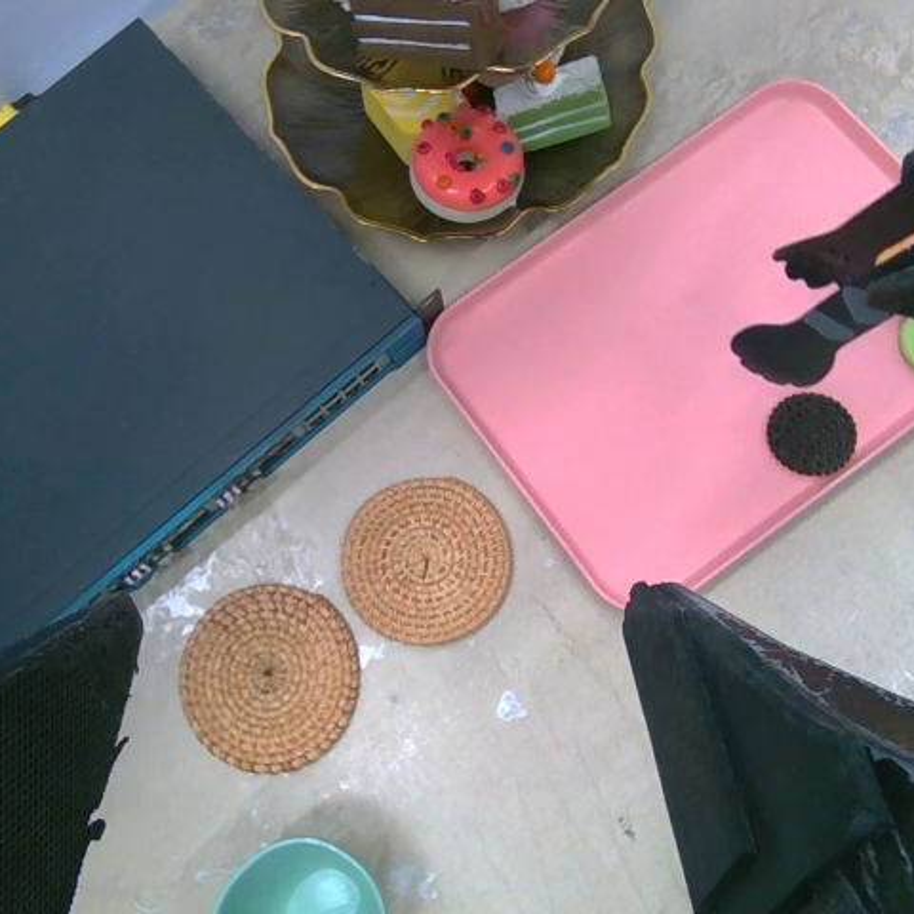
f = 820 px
Query: From the camera's view, the red donut is not on which side of the teal cup: right or left?
Result: Left
Query: Suppose the frame were flipped horizontally; would the red donut then be leftward of the teal cup?
Result: Yes
Query: Tearing strips off a print of this image starting at its bottom, which of the teal cup or the red donut is torn away first?
Result: The teal cup
Query: For a loop over y counting down from height-1 in top-left-origin pixel coordinates, which is reached first, the red donut or the teal cup?
Result: The teal cup
